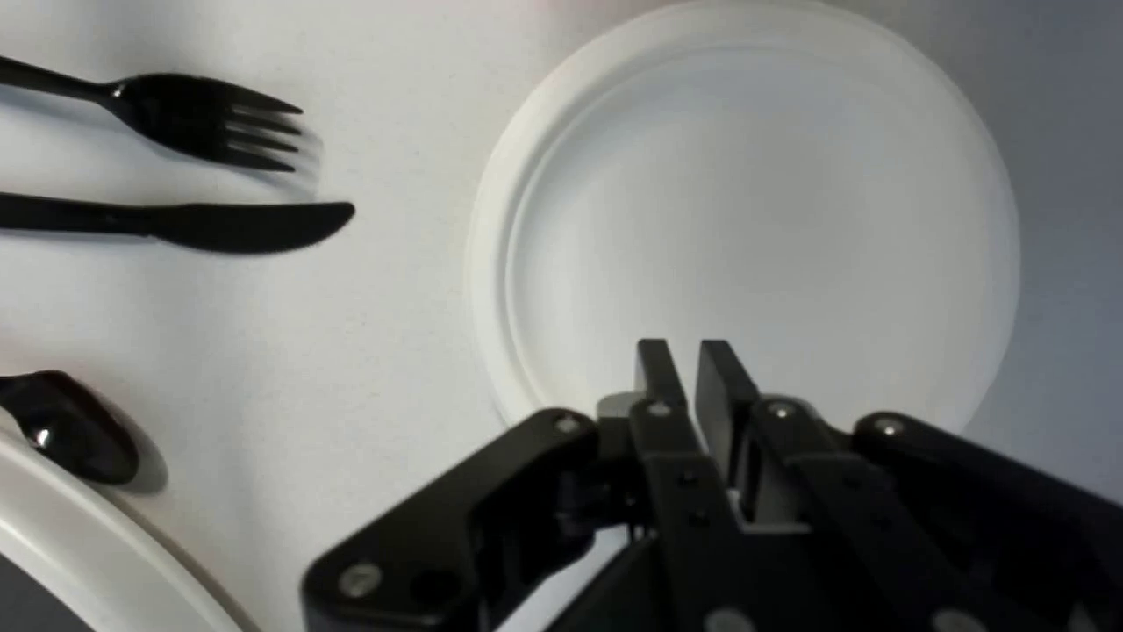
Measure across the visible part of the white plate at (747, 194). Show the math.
Real size ≈ 14.7 cm
Opposite edges: (475, 209), (1016, 219)
Size in the image = sqrt((1016 - 475)^2 + (219 - 209)^2) = 541 px
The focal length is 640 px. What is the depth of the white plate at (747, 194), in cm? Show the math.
Distance from the camera = focal length * real size / size in the image = 640 * 14.7 / 541 = 17.4 cm
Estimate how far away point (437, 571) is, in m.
0.086
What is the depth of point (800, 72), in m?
0.173
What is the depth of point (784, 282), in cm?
18.7
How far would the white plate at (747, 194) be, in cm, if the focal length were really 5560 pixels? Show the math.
Distance from the camera = focal length * real size / size in the image = 5560 * 14.7 / 541 = 151.1 cm
